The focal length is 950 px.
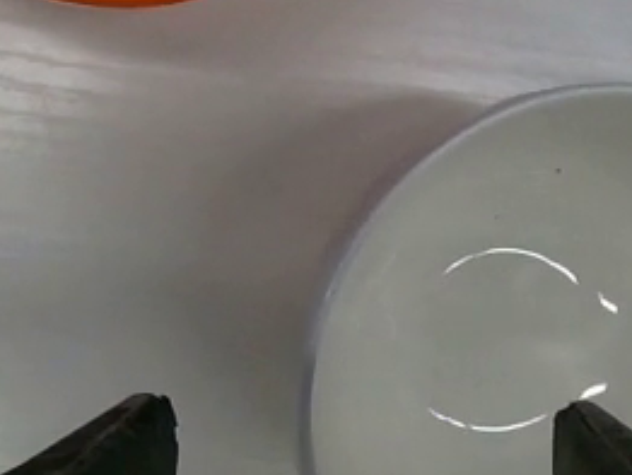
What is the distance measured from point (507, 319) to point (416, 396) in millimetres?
28

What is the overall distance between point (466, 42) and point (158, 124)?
7.3 centimetres

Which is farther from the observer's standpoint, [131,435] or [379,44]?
[379,44]

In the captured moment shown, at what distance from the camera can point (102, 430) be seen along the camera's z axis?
0.128m

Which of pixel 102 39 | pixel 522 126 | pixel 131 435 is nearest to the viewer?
pixel 131 435

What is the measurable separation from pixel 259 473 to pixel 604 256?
0.096 metres

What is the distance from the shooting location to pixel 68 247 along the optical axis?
8.30 inches

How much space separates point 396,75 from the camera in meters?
0.219

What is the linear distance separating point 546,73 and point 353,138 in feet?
0.163

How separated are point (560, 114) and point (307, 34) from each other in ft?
0.214

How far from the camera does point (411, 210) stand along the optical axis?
0.202 m

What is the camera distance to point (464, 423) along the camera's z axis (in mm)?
221

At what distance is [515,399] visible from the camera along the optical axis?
221 mm

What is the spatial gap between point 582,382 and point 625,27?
86mm

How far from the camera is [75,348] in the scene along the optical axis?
0.701 ft

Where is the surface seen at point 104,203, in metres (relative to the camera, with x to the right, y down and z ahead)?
(-0.045, -0.007, 0.211)

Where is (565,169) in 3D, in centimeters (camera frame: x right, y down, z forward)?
(5.3, -1.4, 19.7)

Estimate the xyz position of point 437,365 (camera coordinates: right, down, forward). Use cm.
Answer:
(2.9, 3.0, 21.8)

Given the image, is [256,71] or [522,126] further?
[256,71]

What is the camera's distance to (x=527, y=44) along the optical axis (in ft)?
0.733

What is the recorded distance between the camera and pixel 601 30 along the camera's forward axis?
0.741 ft

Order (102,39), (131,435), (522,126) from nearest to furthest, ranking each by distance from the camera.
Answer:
(131,435), (522,126), (102,39)

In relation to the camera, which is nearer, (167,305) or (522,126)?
(522,126)
